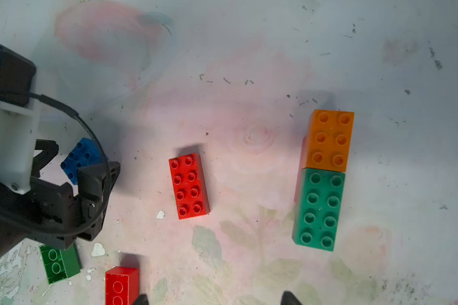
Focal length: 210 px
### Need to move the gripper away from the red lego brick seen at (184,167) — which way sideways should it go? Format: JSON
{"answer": "right"}

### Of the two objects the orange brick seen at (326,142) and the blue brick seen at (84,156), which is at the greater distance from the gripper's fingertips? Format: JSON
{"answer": "blue brick"}

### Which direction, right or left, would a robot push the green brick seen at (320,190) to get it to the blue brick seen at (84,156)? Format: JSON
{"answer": "left"}

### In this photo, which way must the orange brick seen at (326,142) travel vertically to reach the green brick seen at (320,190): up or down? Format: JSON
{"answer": "down"}

